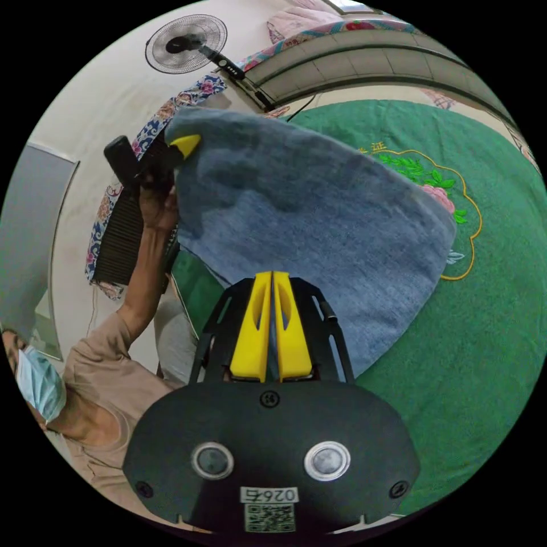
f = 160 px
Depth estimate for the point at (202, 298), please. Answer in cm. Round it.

It's about 41 cm away.

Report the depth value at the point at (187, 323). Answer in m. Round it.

The camera is 0.45 m from the point at (187, 323).

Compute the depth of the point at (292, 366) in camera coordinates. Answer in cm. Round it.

The point at (292, 366) sits about 6 cm away.

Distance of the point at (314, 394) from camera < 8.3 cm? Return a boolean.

True

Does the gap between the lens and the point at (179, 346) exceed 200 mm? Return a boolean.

True

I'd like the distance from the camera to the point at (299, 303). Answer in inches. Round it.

It's about 4 in away.

